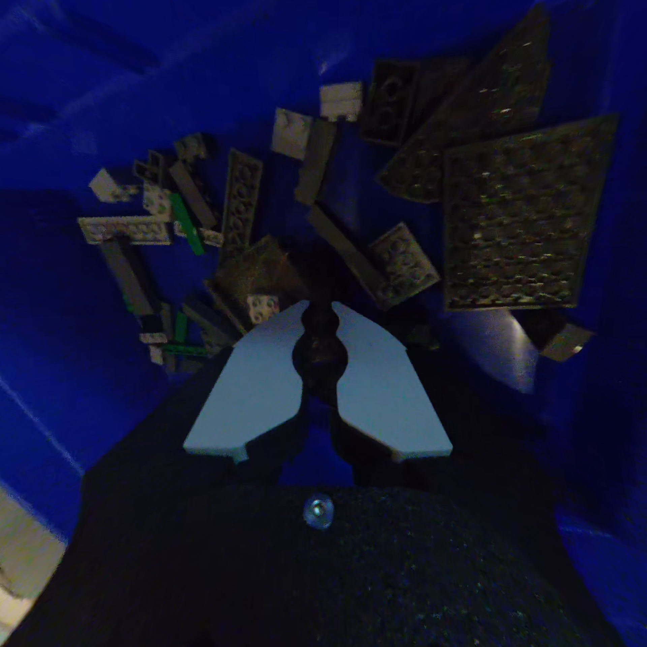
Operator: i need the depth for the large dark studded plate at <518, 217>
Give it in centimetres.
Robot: That's 10.1 cm.
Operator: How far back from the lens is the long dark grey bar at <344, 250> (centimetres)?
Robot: About 12.7 cm from the camera.
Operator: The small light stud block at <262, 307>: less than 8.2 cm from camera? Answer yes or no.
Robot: No.
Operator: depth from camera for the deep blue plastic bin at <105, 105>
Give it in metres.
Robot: It's about 0.092 m away.
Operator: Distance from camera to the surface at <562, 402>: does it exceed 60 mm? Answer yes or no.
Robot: Yes.
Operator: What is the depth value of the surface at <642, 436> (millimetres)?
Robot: Looks like 94 mm.
